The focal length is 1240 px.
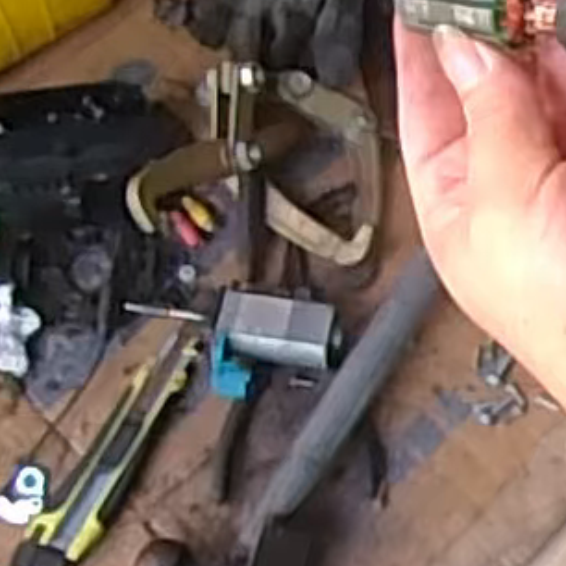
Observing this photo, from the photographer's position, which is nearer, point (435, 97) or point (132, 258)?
point (435, 97)

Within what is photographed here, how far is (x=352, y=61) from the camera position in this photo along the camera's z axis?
78.1 centimetres

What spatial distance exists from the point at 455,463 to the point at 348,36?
272mm

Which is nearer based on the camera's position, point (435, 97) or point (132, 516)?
point (435, 97)

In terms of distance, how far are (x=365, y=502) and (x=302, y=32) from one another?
0.976 ft

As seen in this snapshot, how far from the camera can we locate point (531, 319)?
0.307 m

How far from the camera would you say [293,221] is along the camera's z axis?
0.775m

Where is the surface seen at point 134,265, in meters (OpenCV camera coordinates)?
(-0.094, -0.012, 0.797)

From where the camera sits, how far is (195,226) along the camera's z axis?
0.801 meters

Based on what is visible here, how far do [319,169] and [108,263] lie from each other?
0.485 feet

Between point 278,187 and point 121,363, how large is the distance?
0.148m

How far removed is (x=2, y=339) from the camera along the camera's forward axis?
774mm

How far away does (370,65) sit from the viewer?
31.52 inches

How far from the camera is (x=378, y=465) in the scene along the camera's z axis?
28.32 inches

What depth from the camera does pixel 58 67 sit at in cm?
87.5

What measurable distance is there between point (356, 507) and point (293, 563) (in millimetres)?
59

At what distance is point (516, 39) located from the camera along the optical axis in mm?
330

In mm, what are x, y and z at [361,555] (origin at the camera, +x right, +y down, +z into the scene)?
(45, 153, 704)

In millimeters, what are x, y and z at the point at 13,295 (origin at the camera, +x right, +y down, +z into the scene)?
(-167, 7, 783)

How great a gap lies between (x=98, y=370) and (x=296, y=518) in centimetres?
16.5
